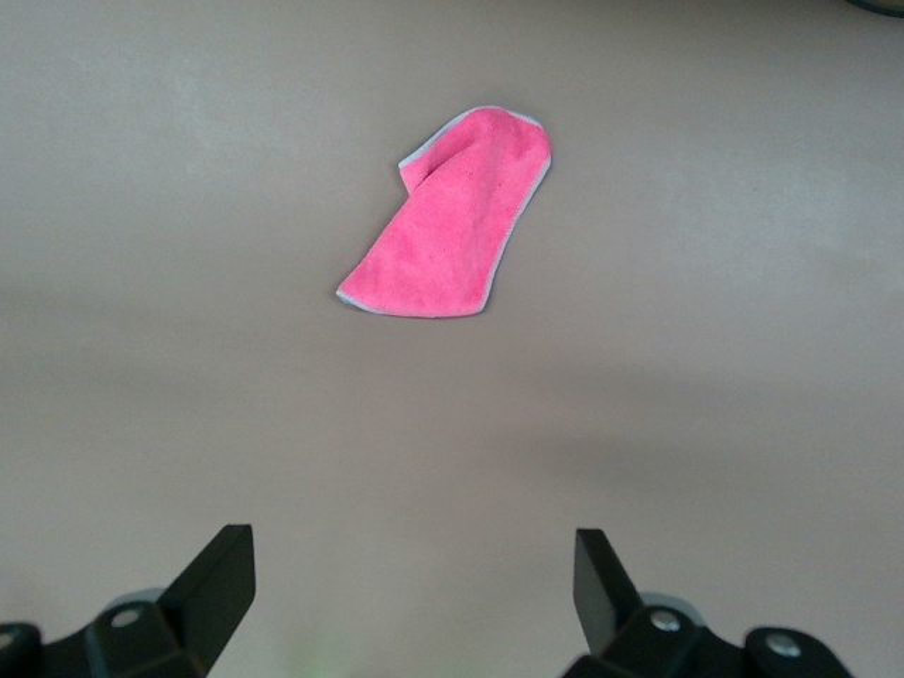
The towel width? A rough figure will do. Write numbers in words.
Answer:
Eleven centimetres.
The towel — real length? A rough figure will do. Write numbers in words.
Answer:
Twenty-three centimetres.
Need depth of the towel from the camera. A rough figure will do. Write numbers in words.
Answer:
Fifty-two centimetres.
